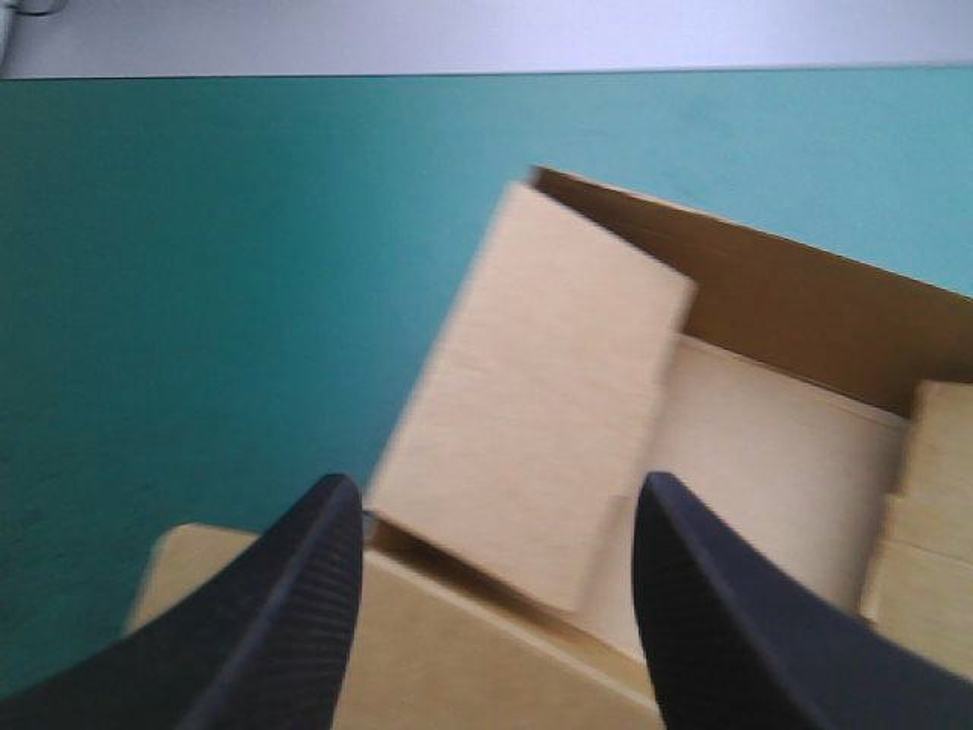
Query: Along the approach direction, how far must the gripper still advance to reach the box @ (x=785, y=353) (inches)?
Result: Roughly 11.0 inches.
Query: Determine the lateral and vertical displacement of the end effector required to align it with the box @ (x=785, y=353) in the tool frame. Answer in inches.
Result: The gripper should go 6.4 inches right and 3.4 inches down.
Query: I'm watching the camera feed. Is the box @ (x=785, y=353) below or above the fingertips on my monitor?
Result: The box @ (x=785, y=353) appears above the fingertips in the picture.
